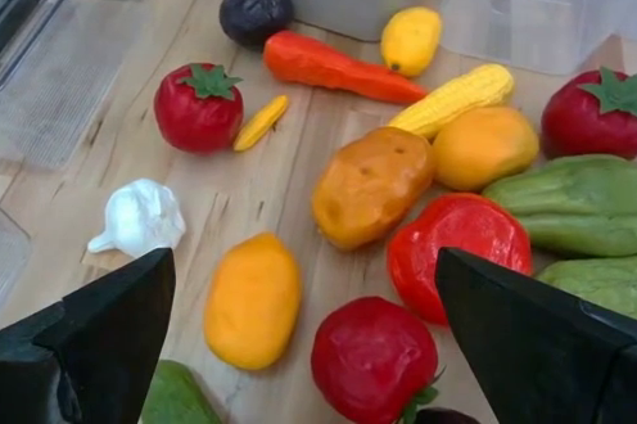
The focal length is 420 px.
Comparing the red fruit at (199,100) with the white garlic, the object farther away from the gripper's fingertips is the red fruit.
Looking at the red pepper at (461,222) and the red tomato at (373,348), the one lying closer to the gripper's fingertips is the red tomato.
